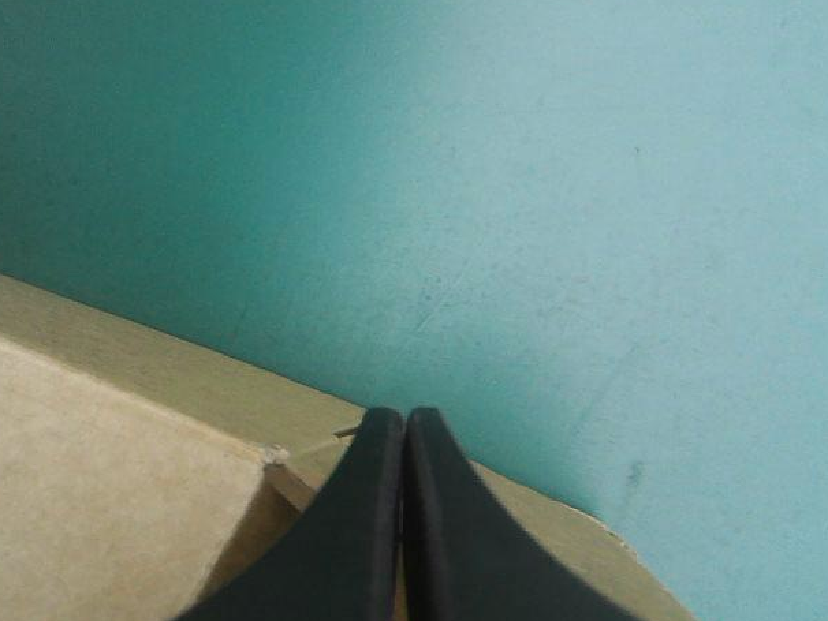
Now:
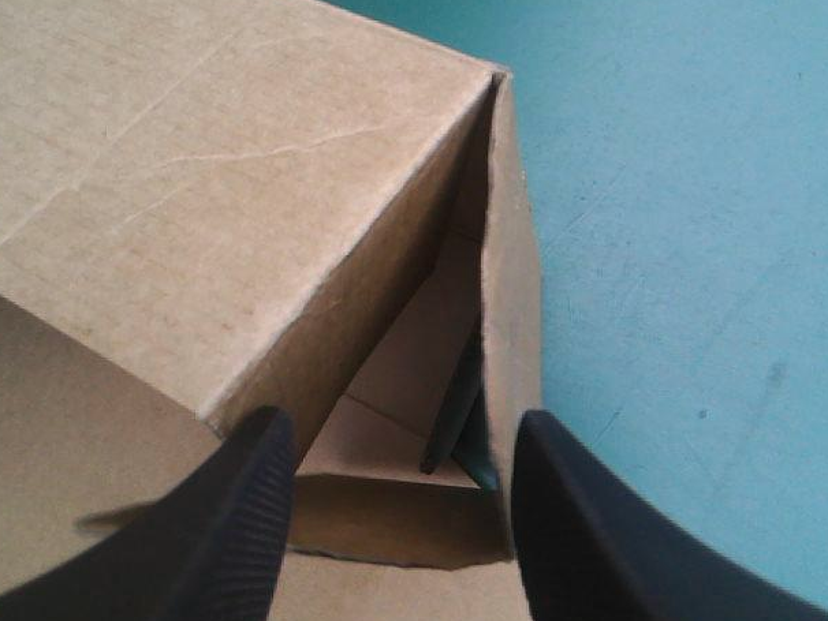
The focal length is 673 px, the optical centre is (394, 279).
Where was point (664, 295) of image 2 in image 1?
[519, 397]
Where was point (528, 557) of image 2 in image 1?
on the gripper
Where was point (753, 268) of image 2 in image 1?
[605, 361]
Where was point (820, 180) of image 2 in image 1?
[664, 263]
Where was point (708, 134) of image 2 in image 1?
[549, 220]
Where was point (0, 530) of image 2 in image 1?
out of view
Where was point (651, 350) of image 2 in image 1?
[510, 457]
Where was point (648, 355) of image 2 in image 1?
[508, 464]
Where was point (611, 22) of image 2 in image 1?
[441, 102]
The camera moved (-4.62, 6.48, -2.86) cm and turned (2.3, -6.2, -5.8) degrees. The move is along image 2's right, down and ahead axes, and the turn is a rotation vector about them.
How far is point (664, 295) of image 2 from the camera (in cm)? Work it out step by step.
Same point in image 1: (519, 397)
Lens distortion: small
With the camera's turn undone = (519, 397) rotated by (-2.3, 6.2, 5.8) degrees = (583, 445)
Parallax in y = 445 − 295 = 150 px
Pixels from centre = 445 − 279 = 166 px
Depth = (focal length × move down − pixels from centre × move ahead) / parallax = (673 × 6.48 − 166 × (-2.86)) / 150 = (4361.04 − (-474.76)) / 150 = 4835.8 / 150 = 32.2 cm
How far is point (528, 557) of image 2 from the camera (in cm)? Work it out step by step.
Same point in image 1: it moves with the camera, so can't triangulate
Depth ≈ 10.9 cm
